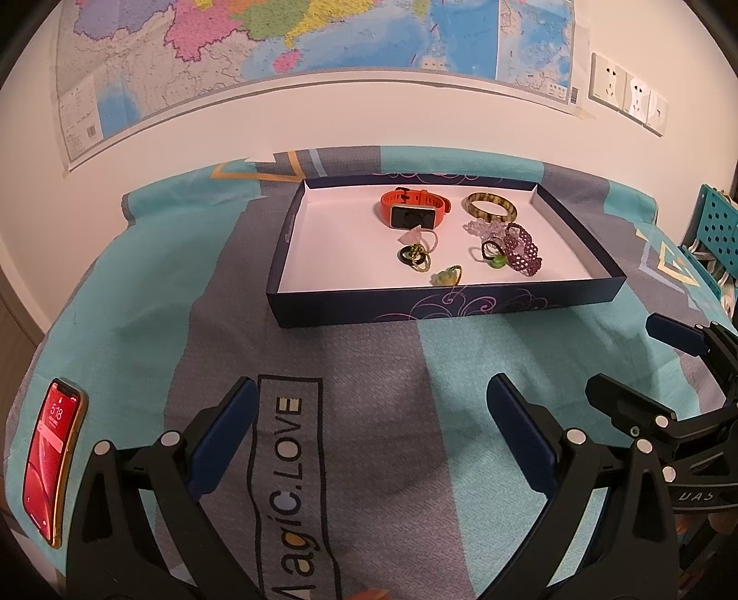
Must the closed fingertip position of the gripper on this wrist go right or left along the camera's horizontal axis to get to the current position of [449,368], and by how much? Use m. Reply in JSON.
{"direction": "right", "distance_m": 0.048}

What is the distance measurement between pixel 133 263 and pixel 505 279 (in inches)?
15.53

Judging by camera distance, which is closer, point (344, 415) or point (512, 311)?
point (344, 415)

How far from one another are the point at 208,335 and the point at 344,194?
21.0 centimetres

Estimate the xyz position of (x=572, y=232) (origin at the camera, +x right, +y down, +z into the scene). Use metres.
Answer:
(0.223, -0.073, 0.252)

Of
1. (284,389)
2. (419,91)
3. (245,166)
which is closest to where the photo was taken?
(284,389)

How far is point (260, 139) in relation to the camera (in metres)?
0.33

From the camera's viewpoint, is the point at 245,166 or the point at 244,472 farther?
the point at 245,166

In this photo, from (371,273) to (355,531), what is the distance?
17.8 centimetres

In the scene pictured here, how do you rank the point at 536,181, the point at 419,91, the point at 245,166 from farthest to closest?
the point at 536,181 > the point at 245,166 > the point at 419,91

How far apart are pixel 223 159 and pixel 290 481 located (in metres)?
0.41

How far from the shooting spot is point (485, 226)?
0.853 feet

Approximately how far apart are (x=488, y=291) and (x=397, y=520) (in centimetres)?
14.5

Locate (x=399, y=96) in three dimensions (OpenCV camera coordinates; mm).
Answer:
(37, -261, 300)

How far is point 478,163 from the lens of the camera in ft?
1.13

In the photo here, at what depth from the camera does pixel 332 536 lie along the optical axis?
9.6cm

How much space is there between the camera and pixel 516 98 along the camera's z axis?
290 mm

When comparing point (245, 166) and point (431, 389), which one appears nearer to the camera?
point (431, 389)

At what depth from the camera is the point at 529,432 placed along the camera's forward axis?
0.235 ft

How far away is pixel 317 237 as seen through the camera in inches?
10.13

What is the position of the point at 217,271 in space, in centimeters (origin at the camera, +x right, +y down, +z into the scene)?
(-13.9, -2.4, 22.9)

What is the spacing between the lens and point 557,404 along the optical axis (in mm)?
140

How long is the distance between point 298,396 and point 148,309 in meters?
0.17

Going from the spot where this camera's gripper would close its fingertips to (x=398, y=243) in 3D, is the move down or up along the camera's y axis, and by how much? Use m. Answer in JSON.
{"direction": "up", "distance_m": 0.083}

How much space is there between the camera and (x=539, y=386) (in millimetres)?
151

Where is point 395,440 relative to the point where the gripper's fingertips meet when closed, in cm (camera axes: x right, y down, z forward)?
(1.3, 3.9, 0.4)

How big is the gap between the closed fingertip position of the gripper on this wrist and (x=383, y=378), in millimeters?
34
